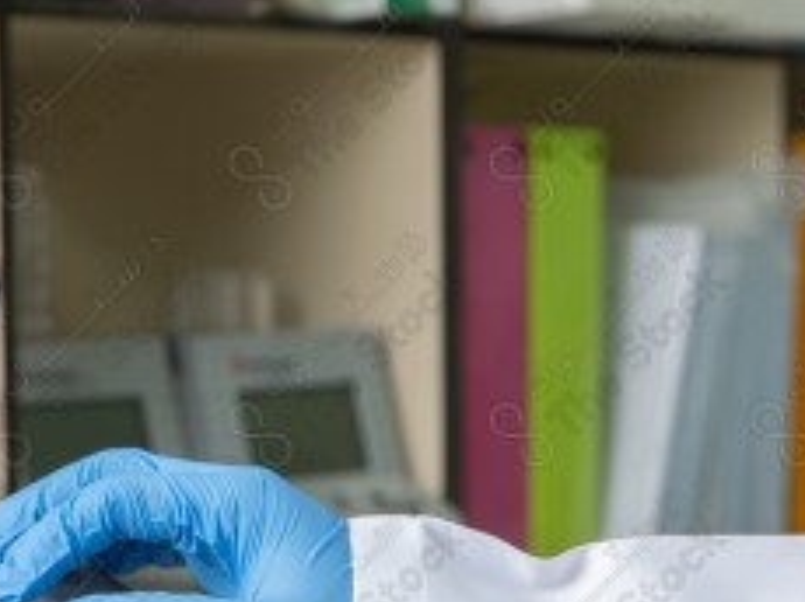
Operator: please estimate depth for the red binder @ (495, 334)
In metres, please. No need to be exact.
Robot: That's 2.3 m.
Operator: Would you say the blue nitrile glove lies more than 2.6 m from where the camera is? Reply YES or NO.
Robot: NO
Operator: For this image, determine the depth of the green binder @ (565, 337). In metres, please. No need to be exact.
Robot: Estimated at 2.3 m.
